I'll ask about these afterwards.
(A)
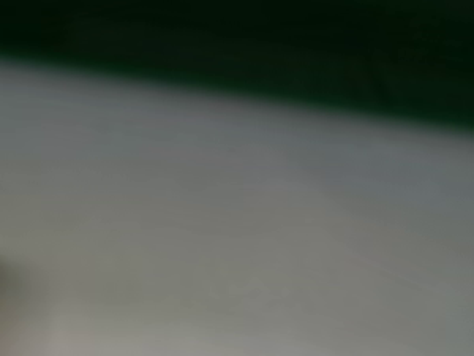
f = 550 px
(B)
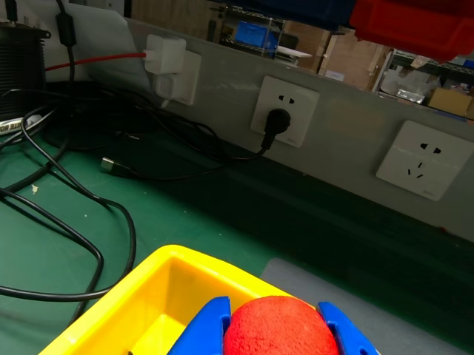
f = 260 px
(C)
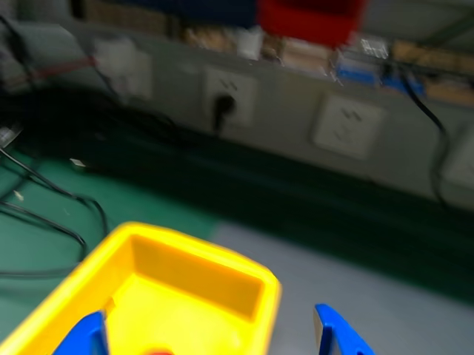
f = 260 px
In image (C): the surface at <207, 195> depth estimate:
38.3 cm
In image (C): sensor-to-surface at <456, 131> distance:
38.1 cm
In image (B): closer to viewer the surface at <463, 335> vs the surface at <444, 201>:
The surface at <463, 335>
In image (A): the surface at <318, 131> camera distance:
29.0 cm
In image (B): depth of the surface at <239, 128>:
47.2 cm
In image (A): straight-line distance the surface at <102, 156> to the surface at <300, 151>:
10.0 cm
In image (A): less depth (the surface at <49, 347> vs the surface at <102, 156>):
The surface at <49, 347>
